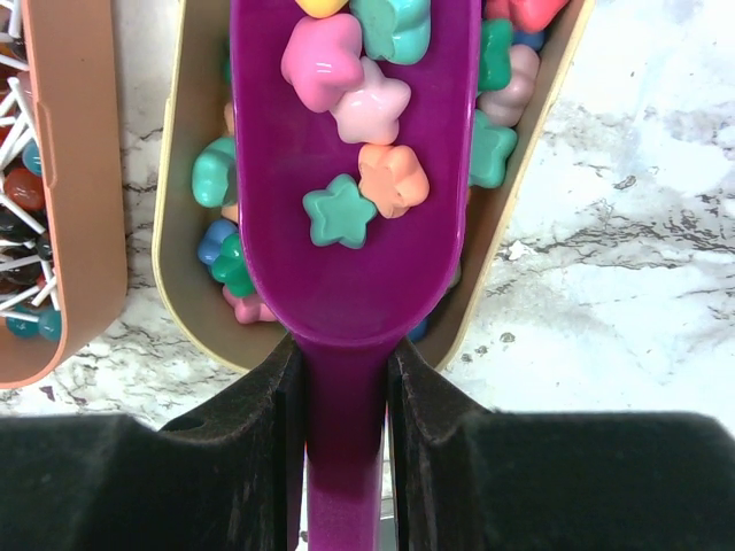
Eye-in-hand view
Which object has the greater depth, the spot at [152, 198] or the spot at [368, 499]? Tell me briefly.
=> The spot at [152, 198], I'd say.
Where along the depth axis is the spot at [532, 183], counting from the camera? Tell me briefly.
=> Close to 6.4 inches.
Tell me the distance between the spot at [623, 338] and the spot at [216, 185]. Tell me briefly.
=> About 6.5 inches.
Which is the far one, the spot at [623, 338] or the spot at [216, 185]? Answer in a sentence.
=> I'd go with the spot at [623, 338].
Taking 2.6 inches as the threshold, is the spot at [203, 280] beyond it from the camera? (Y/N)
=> Y
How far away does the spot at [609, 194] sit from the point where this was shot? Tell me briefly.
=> Looks like 6.4 inches.
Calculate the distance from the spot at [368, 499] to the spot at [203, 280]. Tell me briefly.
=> 3.7 inches
